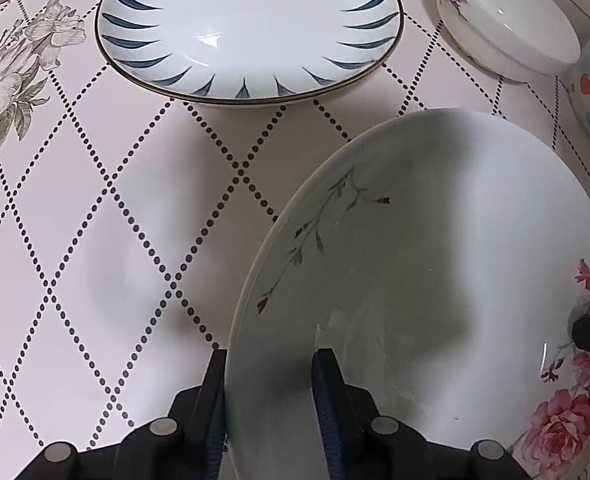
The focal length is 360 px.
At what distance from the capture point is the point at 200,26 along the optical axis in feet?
0.605

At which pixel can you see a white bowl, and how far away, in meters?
(505, 18), 0.145 meters

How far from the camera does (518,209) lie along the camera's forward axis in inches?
5.98

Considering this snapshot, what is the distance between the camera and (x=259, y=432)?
0.100 metres

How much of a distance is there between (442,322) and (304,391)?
76 millimetres

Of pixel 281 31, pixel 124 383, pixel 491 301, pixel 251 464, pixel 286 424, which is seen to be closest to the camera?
pixel 251 464

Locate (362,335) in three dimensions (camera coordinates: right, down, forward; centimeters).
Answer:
(2.8, 3.9, 14.1)

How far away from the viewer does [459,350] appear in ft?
0.504

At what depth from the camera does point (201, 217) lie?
0.520ft

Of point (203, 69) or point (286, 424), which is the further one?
point (203, 69)

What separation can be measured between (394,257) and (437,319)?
3.8 cm

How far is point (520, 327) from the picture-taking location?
159mm

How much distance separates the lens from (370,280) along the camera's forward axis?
143 mm

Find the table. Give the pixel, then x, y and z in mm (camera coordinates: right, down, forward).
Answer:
(48, 244), at (-123, 0, 147)

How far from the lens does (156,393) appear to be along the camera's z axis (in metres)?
0.139

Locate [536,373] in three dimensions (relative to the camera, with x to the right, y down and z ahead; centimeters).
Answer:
(13.7, 7.1, 15.4)

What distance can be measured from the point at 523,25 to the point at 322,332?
0.206 meters

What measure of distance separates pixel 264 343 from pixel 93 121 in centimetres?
15.2

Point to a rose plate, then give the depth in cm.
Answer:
(430,290), 15.6 cm

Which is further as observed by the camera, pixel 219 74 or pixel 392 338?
pixel 219 74

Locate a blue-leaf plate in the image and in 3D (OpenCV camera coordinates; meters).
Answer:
(251,13), at (-0.025, -0.145, 0.191)
